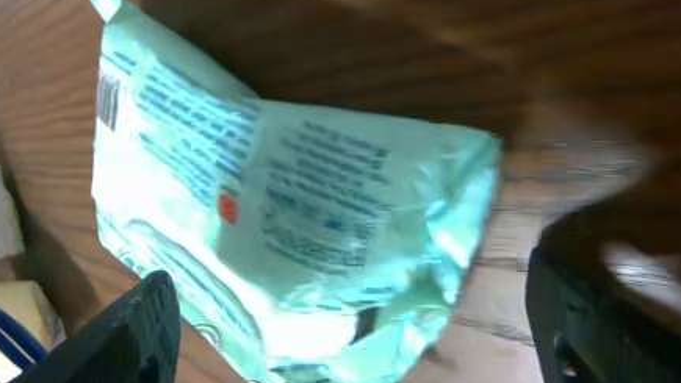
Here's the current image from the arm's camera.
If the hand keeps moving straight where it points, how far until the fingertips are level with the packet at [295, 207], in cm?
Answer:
About 1.7 centimetres, forward only.
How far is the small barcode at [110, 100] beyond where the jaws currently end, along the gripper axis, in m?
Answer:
Estimated 0.058 metres.
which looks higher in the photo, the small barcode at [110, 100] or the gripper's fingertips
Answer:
The small barcode at [110, 100] is higher in the photo.
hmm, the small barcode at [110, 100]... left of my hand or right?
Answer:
The answer is left.
